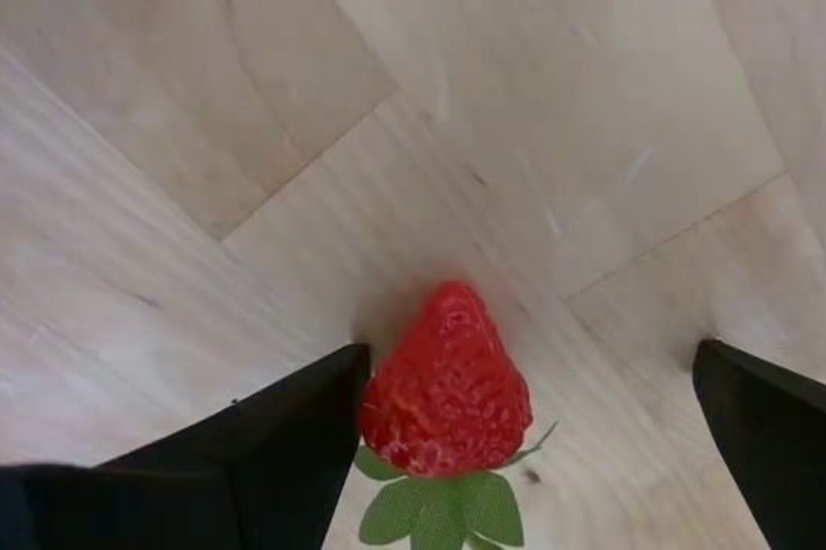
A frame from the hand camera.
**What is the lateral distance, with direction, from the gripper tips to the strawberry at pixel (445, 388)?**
Approximately 0.7 in left.

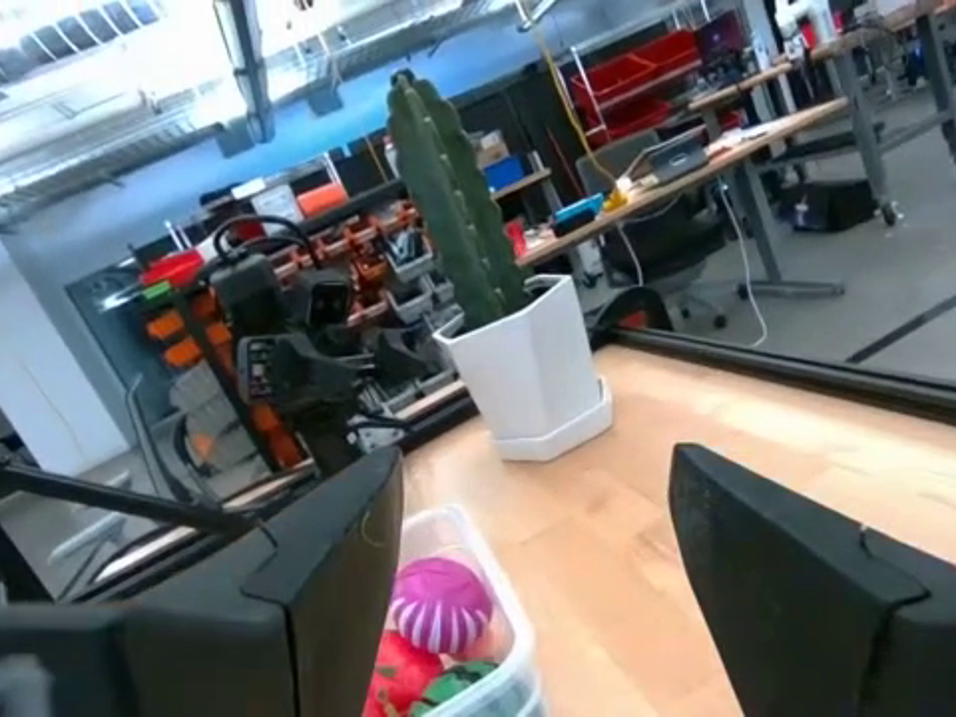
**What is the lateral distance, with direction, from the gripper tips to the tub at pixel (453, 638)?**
Approximately 0.8 in left.

